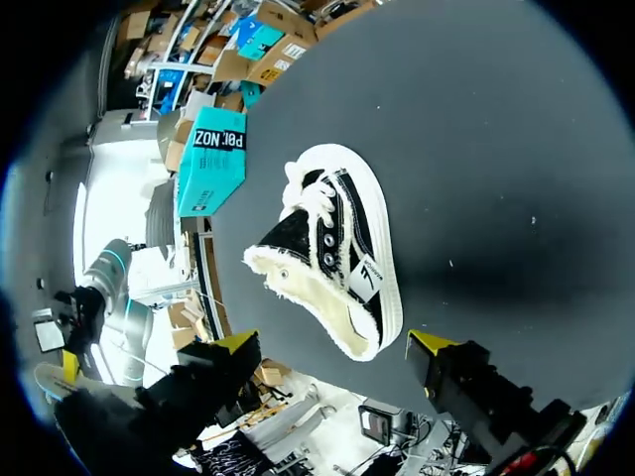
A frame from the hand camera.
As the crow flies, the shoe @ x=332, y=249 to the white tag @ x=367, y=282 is 1.8 inches.
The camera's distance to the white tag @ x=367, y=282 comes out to 7.5 inches.
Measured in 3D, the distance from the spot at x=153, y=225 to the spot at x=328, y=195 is 129.5 inches.
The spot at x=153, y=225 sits 86.5 inches from the camera.
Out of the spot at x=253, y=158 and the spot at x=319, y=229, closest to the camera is the spot at x=319, y=229.
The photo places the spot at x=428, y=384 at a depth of 2.8 inches.
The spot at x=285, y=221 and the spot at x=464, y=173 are 7.2 inches apart.
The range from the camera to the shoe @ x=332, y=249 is 7.2 inches.
